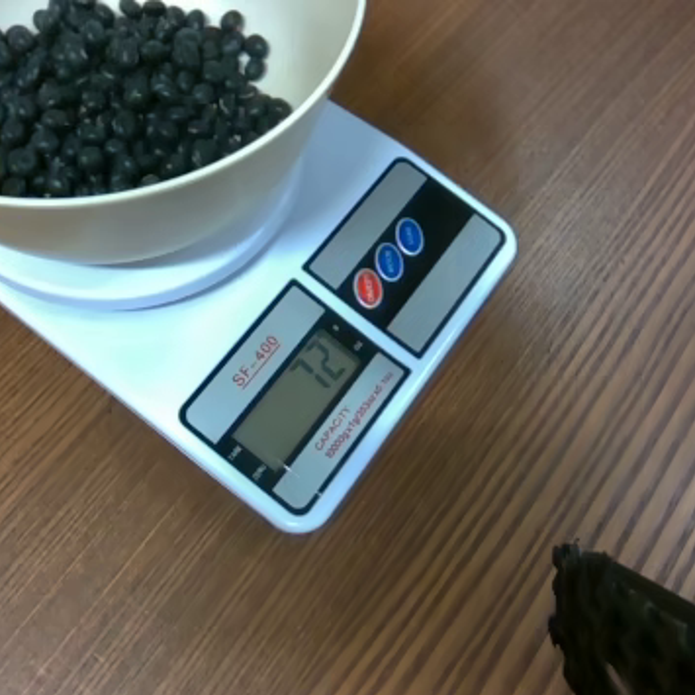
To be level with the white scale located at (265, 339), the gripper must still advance 14 cm.
